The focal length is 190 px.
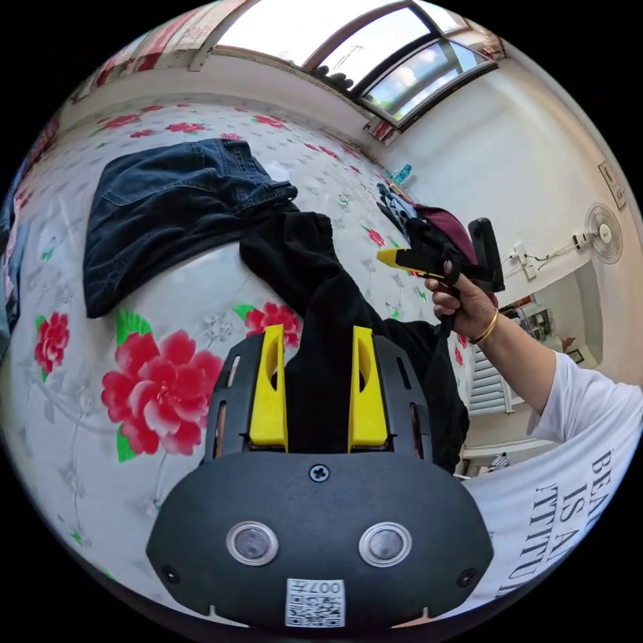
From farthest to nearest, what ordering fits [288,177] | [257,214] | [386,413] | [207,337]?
1. [288,177]
2. [257,214]
3. [207,337]
4. [386,413]

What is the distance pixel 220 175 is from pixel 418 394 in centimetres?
40.0

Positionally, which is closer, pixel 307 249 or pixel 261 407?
pixel 261 407

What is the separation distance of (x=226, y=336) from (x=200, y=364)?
46 mm

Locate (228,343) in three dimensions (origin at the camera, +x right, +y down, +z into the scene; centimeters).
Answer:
(-11.8, 2.1, 21.4)

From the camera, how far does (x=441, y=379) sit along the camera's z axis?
0.373 m

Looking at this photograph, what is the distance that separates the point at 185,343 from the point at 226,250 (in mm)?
155

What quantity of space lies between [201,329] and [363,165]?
1565 mm

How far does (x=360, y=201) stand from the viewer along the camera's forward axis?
2.144 ft

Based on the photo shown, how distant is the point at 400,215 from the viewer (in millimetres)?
739

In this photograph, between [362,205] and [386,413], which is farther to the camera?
[362,205]

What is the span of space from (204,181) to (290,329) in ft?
0.916

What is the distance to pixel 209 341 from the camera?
0.202 meters

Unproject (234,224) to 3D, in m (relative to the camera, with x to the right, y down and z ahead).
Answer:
(-0.147, -0.169, 0.264)

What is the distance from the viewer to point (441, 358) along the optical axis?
39.6 cm

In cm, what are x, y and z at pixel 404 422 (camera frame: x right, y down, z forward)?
(3.2, 3.8, 6.6)

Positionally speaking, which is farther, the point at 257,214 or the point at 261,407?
the point at 257,214

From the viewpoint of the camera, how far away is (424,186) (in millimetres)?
1364

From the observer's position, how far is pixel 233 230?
26.7 cm

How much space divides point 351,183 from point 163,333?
890mm

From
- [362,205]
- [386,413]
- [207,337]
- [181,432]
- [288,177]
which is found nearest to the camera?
[386,413]

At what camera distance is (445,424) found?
349 millimetres

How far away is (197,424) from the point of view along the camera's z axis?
161 mm
